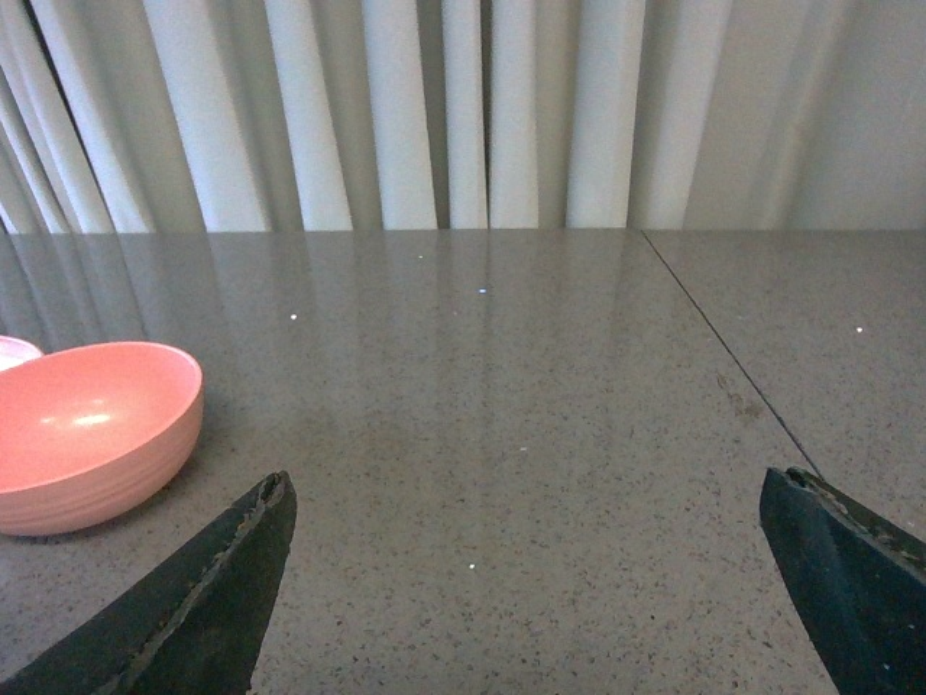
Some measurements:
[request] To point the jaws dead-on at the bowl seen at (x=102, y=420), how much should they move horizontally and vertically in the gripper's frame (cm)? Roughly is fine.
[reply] Left: 24 centimeters and down: 15 centimeters.
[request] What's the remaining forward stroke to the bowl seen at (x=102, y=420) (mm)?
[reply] 214 millimeters.
